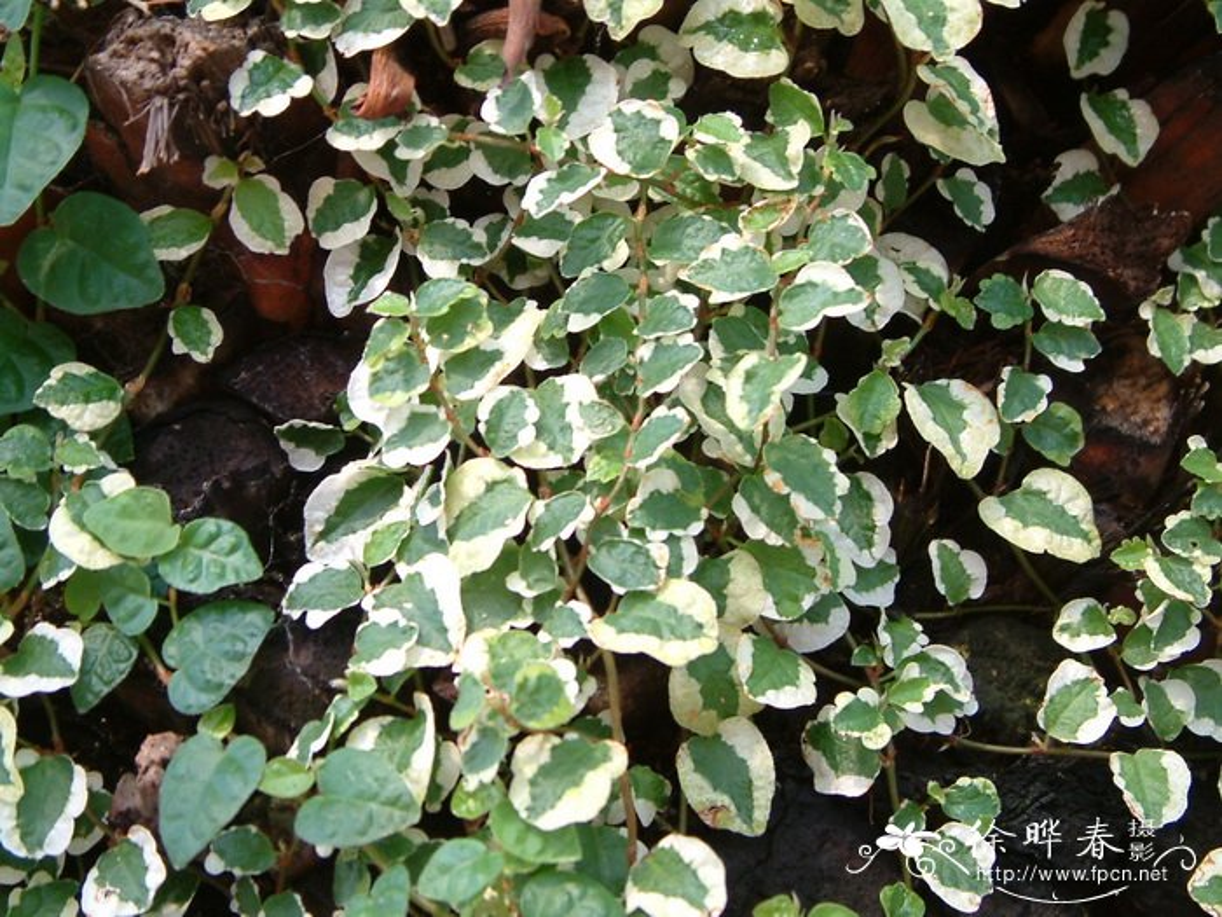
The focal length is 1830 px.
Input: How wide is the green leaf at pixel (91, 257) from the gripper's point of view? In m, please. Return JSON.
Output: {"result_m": 0.030}
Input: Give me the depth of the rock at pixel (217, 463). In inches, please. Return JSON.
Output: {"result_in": 18.7}
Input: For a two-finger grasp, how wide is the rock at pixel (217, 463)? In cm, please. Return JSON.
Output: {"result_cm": 4.1}
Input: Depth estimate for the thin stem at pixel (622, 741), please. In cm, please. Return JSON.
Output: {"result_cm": 41.8}
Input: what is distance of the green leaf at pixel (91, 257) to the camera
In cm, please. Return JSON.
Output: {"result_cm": 46.0}
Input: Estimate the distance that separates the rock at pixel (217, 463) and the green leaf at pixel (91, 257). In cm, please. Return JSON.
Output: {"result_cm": 6.1}
